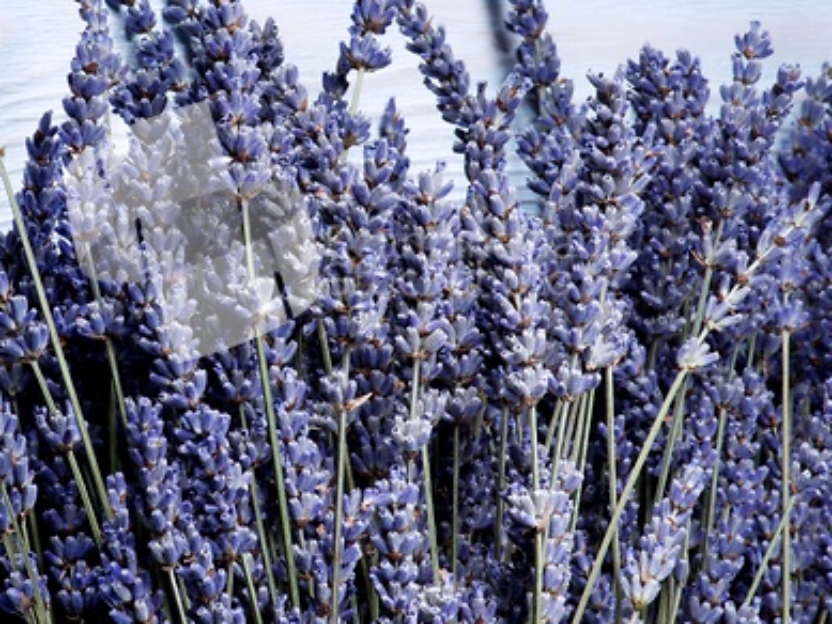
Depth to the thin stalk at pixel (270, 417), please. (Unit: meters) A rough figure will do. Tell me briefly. Somewhere near 0.51 m.
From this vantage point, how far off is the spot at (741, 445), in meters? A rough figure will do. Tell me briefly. The spot at (741, 445) sits about 0.59 m away.
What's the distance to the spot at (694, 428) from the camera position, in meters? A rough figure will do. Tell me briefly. 0.59 m, roughly.
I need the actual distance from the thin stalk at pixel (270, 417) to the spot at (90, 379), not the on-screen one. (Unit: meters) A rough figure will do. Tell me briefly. Approximately 0.07 m.
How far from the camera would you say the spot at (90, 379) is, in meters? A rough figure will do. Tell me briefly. 0.56 m or so.
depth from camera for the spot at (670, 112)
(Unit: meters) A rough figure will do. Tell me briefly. That's 0.63 m.
